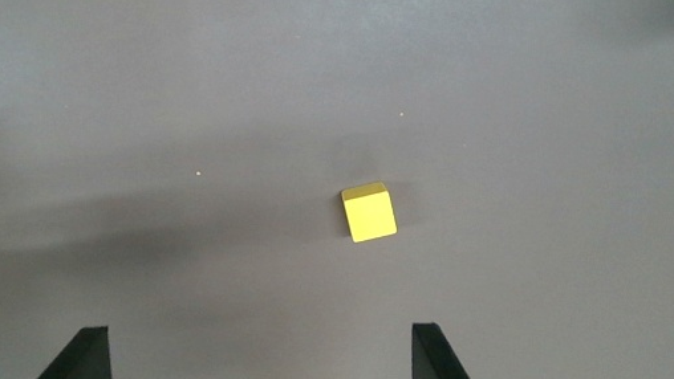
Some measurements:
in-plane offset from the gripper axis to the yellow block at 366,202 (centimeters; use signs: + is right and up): [+9, -4]
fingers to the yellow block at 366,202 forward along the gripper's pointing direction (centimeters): 39
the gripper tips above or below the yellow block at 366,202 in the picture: below
